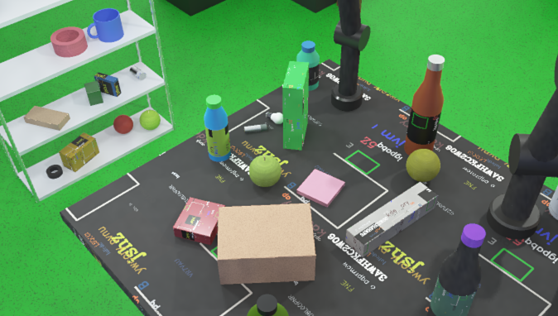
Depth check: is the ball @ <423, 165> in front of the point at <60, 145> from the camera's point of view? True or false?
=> true
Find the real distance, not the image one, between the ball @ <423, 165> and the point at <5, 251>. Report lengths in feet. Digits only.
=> 4.9
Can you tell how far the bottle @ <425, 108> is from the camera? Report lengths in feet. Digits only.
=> 4.0
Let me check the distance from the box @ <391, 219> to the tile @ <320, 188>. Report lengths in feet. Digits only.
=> 0.5
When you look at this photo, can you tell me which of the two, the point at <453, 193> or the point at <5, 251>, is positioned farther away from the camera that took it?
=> point at <5, 251>
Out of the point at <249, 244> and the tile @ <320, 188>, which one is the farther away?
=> tile @ <320, 188>
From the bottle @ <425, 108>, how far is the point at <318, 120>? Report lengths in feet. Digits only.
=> 0.9
